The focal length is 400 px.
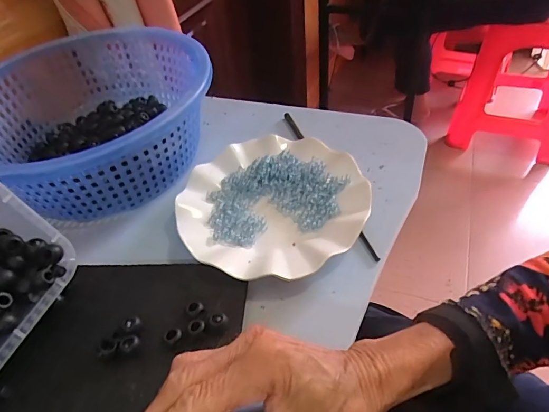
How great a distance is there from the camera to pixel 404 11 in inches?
55.38

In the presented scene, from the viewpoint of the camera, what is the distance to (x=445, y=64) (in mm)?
2038

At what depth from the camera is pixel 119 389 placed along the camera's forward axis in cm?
28.0

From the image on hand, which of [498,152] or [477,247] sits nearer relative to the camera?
[477,247]

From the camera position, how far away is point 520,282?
0.259 meters

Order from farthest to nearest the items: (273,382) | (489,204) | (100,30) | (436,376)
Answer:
(489,204) → (100,30) → (436,376) → (273,382)

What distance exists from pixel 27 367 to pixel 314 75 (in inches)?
74.78

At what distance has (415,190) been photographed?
391mm

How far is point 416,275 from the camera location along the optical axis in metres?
1.157

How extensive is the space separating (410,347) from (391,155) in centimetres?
24.7

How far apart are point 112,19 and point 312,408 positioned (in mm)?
536

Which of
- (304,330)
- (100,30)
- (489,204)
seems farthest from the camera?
(489,204)

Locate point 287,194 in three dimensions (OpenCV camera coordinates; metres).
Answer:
(0.014, -0.011, 0.402)

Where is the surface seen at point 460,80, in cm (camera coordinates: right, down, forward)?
(86.7, -58.4, 185.4)

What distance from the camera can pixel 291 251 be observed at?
355mm

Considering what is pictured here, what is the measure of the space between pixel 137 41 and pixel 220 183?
0.244 meters

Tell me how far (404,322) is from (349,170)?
24.1 cm

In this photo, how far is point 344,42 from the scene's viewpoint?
1916 mm

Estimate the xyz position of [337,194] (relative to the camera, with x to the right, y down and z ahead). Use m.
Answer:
(0.061, -0.011, 0.387)

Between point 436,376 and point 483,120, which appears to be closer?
point 436,376

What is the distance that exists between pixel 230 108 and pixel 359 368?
1.351 ft

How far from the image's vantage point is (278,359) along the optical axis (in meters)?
0.209
